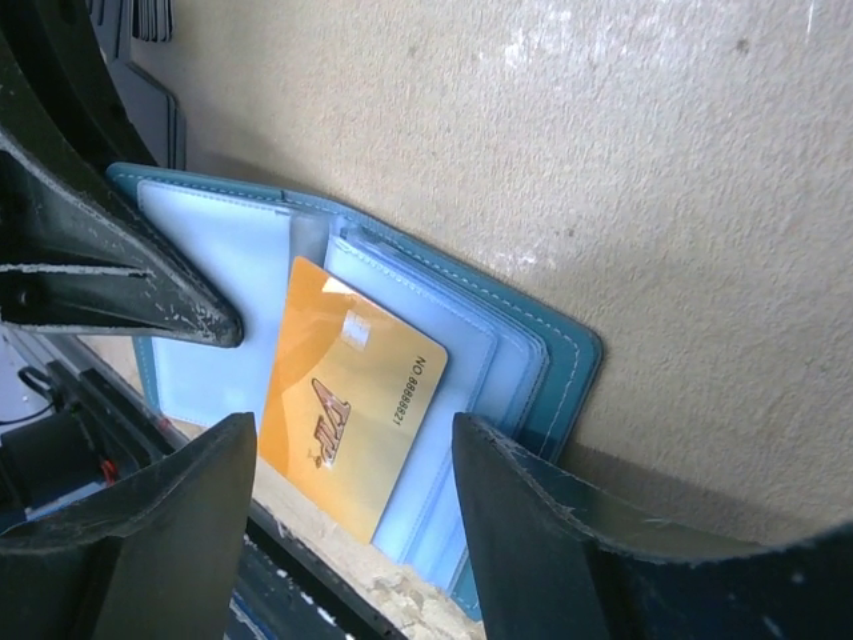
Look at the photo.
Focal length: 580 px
Robot self-check: advance 0.99 centimeters in gripper direction; still short of the orange credit card?
A: Yes
B: No
A: Yes
